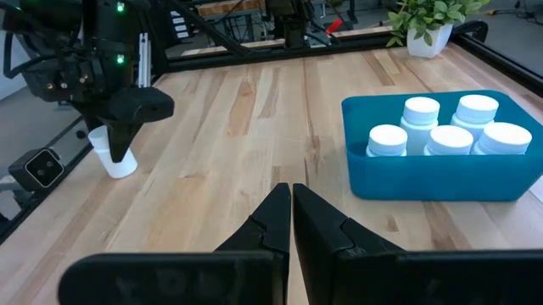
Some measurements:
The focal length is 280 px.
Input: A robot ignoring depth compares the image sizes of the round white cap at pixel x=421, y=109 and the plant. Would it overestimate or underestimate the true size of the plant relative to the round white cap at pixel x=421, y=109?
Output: Underestimate.
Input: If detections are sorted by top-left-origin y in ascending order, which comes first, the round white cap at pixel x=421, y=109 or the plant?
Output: The plant.
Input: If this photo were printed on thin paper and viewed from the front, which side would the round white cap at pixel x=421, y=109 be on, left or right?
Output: Right.
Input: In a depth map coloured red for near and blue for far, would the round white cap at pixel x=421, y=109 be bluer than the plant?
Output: No.
